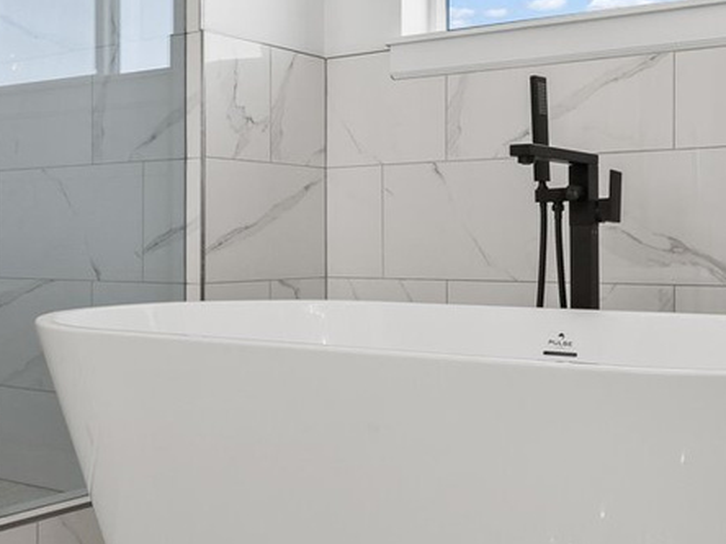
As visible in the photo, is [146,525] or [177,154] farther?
[177,154]

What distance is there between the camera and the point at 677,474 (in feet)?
3.26

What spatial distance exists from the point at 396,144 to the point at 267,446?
1.47m

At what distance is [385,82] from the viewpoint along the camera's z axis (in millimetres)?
2664

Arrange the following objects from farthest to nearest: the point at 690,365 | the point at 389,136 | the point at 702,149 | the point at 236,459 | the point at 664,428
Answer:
the point at 389,136
the point at 702,149
the point at 690,365
the point at 236,459
the point at 664,428

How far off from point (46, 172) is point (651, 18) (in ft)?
4.60

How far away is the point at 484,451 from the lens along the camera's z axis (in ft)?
3.63

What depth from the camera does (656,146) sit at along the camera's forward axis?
7.21 ft

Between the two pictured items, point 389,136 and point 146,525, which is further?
point 389,136

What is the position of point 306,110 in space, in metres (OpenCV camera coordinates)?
(-0.15, -0.44, 2.73)

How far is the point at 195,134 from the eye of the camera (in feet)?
8.04

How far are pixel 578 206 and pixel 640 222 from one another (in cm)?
32

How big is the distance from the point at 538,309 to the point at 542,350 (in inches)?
3.6

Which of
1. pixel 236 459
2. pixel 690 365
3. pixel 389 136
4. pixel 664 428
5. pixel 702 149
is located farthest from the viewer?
pixel 389 136

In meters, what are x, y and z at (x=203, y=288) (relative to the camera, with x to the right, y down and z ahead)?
(-0.38, 0.04, 2.42)

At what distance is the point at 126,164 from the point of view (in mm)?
2409

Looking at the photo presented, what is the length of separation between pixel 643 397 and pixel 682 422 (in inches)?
1.8

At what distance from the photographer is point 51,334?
4.98ft

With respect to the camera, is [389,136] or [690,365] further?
[389,136]

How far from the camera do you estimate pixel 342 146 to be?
2750 mm

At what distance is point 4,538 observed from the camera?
2.09m

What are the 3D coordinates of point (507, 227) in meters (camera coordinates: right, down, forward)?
(0.36, -0.11, 2.41)

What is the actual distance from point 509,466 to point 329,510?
0.28m
